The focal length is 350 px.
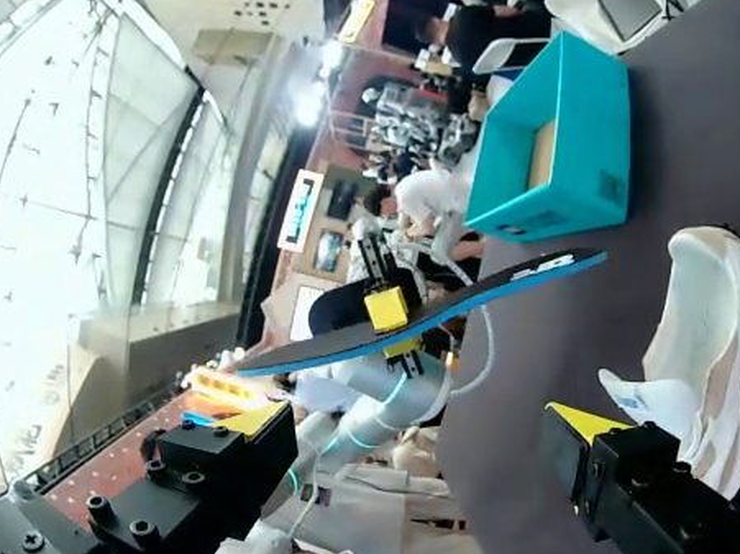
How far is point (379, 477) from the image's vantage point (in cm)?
100.6

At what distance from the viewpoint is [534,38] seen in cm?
147.3

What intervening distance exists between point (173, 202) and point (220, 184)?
1.09 meters

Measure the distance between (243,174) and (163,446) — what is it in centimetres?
711.2

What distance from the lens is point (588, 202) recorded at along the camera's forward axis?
1.248 feet

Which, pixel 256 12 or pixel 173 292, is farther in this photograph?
pixel 173 292

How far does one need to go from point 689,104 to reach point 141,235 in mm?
6363

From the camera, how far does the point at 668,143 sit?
0.983 feet

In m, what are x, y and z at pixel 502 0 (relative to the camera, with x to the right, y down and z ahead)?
(1.331, -3.122, 2.725)

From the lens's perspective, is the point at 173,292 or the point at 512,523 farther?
the point at 173,292

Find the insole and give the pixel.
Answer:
[437, 310]

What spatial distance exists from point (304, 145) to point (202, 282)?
364.4 cm

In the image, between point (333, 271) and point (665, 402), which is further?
point (333, 271)

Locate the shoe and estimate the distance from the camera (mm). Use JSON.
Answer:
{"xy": [709, 330], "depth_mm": 181}

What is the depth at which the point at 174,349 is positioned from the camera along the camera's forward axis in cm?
562.3

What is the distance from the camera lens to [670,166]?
0.30 metres

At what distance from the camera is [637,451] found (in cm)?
5.3

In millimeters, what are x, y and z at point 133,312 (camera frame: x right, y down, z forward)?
(-4000, 551, 4792)

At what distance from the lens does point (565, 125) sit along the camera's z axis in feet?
1.22
